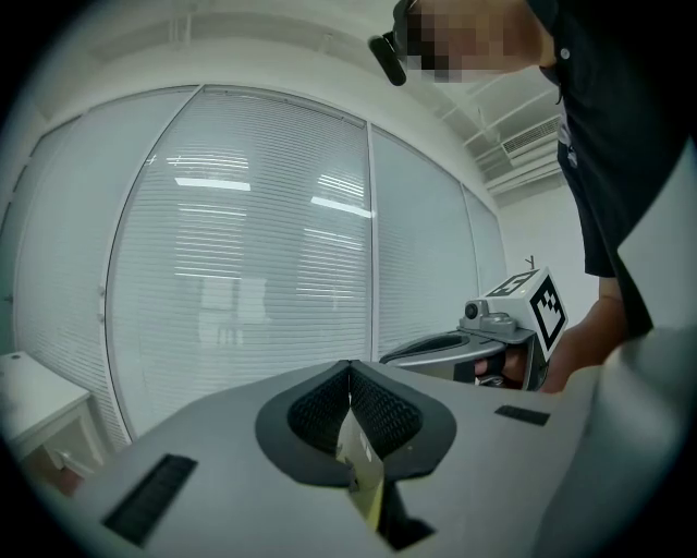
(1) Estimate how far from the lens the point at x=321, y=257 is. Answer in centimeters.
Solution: 63.3 cm
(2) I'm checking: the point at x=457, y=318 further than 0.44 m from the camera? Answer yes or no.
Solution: yes
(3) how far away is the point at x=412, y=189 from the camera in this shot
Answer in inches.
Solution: 36.5 in
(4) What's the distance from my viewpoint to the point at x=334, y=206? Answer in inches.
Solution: 26.8 in
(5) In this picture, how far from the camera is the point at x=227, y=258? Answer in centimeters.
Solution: 48.6 cm
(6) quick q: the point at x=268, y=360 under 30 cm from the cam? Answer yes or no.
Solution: no
